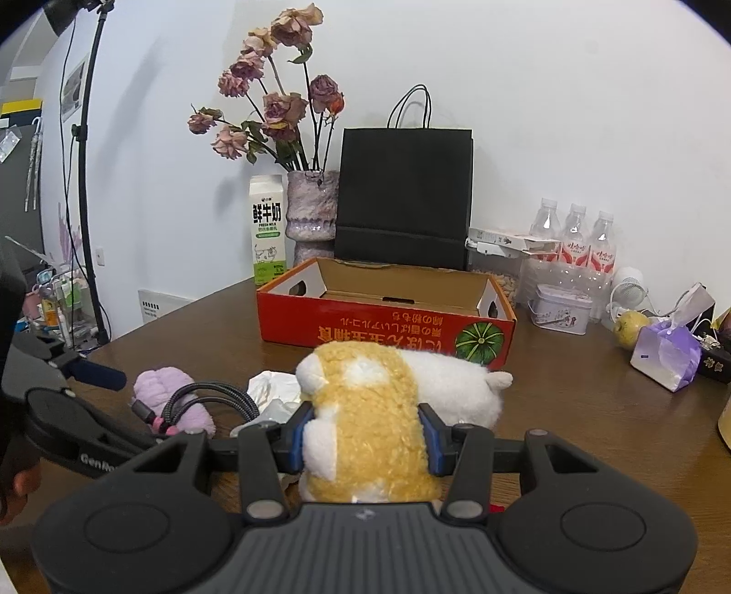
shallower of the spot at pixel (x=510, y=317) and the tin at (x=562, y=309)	the spot at pixel (x=510, y=317)
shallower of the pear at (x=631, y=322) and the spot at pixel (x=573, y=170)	the pear at (x=631, y=322)
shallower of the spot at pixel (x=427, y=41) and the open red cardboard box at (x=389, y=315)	the open red cardboard box at (x=389, y=315)
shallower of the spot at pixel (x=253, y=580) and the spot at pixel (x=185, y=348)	the spot at pixel (x=253, y=580)
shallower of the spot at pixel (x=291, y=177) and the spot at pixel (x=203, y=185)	the spot at pixel (x=291, y=177)
